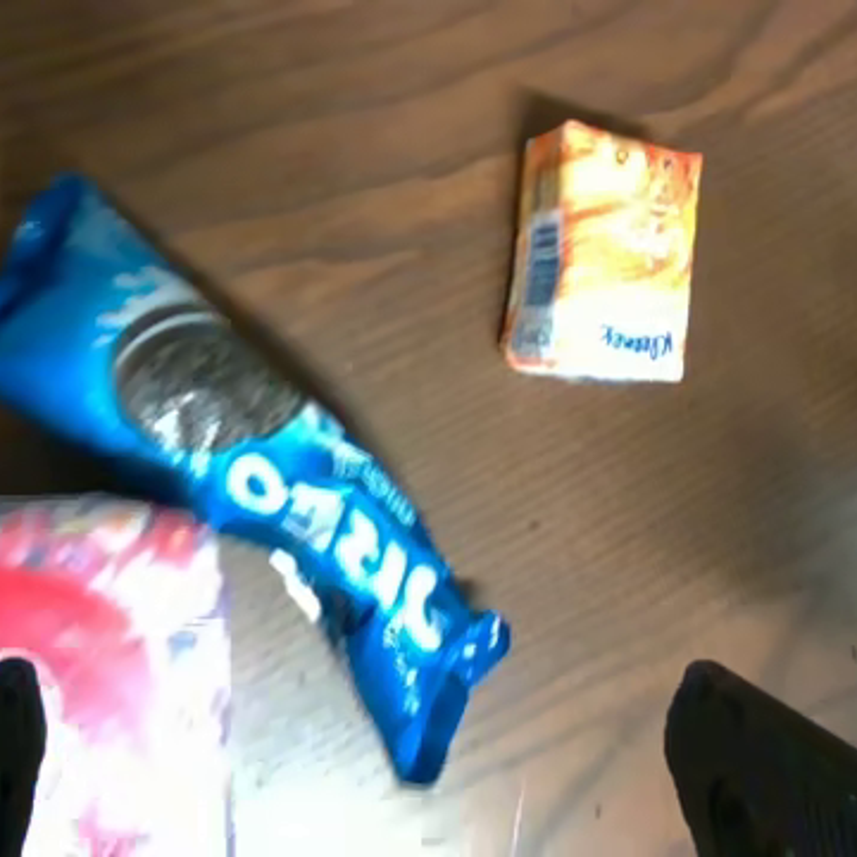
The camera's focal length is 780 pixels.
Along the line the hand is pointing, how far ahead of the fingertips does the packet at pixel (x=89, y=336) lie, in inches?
3.9in.
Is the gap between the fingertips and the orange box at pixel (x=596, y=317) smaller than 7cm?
No.
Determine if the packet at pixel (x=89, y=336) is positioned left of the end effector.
Yes.
